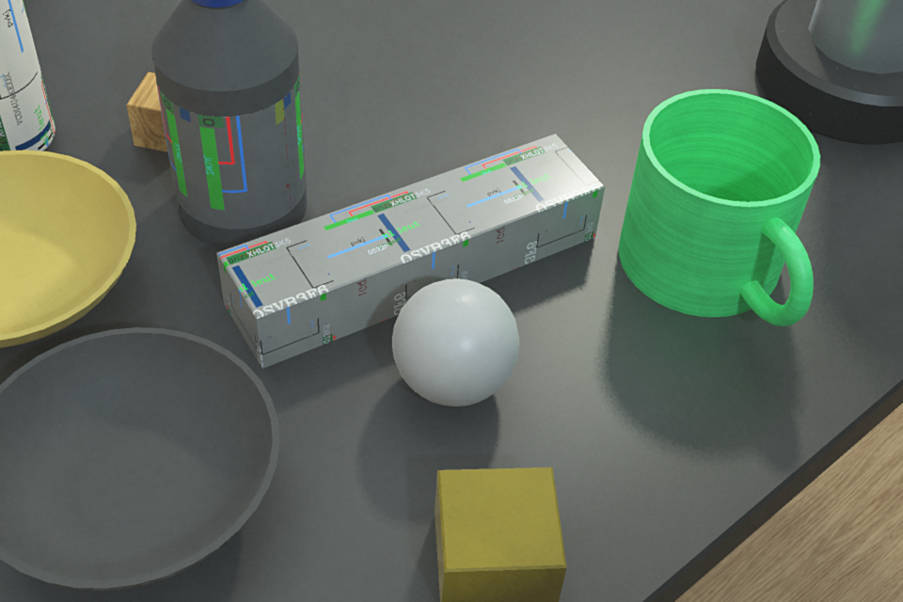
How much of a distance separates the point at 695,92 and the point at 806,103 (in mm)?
121

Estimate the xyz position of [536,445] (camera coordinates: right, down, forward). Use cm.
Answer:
(3.8, 6.4, 53.8)

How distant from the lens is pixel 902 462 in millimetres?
1592

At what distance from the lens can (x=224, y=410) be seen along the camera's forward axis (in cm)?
52.6

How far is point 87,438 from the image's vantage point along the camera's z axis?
524 millimetres

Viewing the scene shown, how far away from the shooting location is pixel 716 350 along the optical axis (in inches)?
22.81

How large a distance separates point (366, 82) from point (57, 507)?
1.034 feet

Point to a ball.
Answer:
[455,342]

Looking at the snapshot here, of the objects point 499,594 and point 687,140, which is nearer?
point 499,594

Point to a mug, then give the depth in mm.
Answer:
(710, 234), 553 mm

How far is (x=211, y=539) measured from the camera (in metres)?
0.48

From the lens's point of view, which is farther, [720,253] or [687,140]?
[687,140]

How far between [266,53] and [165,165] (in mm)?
136

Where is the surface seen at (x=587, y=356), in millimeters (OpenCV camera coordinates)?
(65, 26, 573)

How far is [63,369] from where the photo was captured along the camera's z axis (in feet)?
1.72

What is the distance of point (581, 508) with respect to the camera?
0.52 meters

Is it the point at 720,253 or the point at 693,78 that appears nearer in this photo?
the point at 720,253

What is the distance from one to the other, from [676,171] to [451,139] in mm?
128

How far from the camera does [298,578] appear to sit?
489mm
